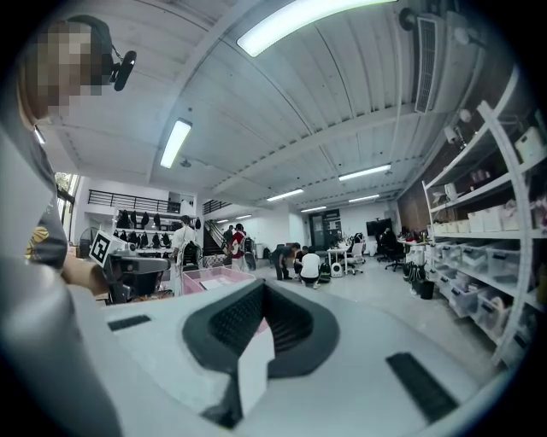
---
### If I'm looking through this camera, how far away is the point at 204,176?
approx. 307cm

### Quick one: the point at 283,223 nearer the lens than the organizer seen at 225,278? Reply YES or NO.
NO

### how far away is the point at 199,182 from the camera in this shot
approx. 338cm

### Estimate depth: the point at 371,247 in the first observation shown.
approx. 481cm

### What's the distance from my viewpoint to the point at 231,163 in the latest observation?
approx. 265cm

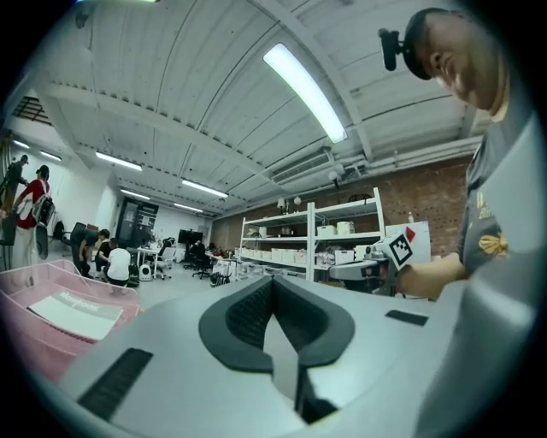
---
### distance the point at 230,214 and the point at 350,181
approx. 444cm

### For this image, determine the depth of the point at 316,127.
approx. 157cm

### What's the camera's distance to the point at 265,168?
approx. 264cm

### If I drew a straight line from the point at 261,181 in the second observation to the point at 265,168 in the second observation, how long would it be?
approx. 62cm

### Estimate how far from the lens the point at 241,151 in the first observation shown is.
approx. 228cm

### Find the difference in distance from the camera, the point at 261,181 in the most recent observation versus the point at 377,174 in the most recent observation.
approx. 137cm

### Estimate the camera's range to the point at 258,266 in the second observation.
approx. 240cm

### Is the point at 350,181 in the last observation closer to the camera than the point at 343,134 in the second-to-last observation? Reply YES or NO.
NO

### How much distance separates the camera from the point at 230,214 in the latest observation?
approx. 522cm

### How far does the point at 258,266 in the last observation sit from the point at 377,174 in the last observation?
approx. 279cm

